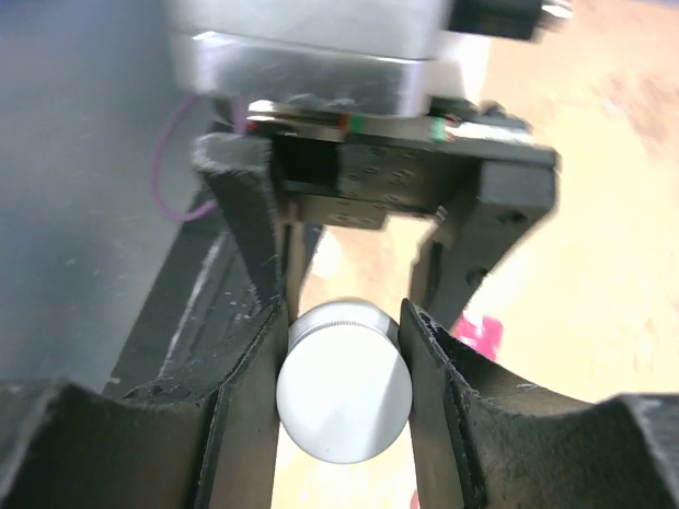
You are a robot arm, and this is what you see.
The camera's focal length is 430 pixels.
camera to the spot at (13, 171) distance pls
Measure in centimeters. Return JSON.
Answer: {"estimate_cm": 51.0}
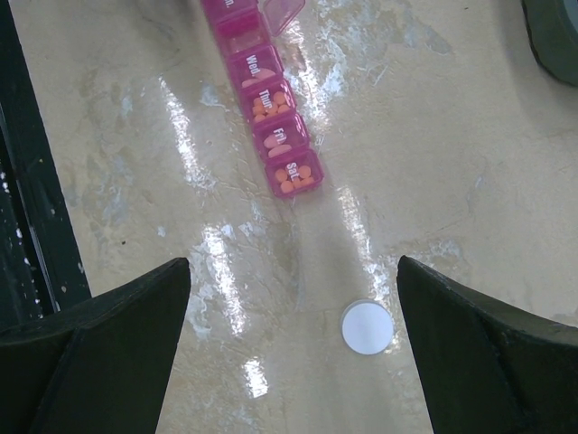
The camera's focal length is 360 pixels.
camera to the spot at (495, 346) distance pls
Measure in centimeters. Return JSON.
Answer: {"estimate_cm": 7.5}
